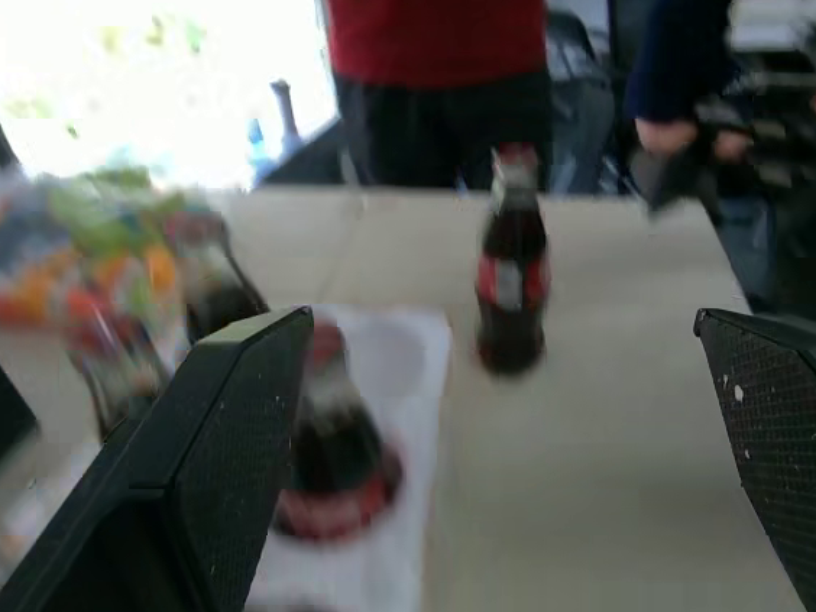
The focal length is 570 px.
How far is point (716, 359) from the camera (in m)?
0.097
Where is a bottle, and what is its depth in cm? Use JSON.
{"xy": [512, 287], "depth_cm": 41.3}
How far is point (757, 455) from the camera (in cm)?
8.4
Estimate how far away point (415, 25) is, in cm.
87.4
